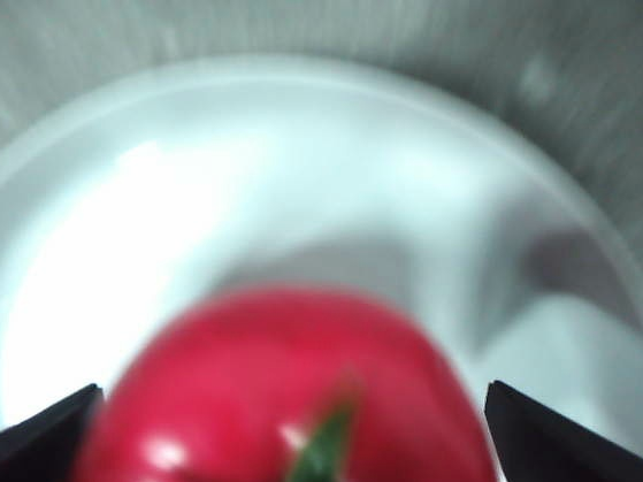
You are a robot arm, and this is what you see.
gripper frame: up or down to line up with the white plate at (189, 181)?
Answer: up
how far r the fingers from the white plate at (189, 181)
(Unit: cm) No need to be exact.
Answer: 6
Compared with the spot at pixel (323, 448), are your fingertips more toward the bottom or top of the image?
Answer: top
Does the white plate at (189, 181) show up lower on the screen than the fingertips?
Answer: no
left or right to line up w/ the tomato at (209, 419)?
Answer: left
